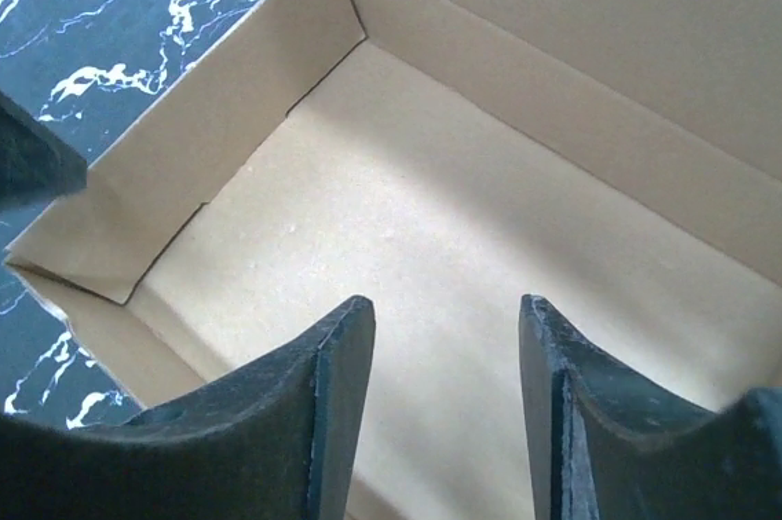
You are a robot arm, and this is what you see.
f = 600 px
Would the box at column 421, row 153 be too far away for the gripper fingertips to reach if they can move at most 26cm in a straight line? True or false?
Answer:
false
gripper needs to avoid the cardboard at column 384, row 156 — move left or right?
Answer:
right
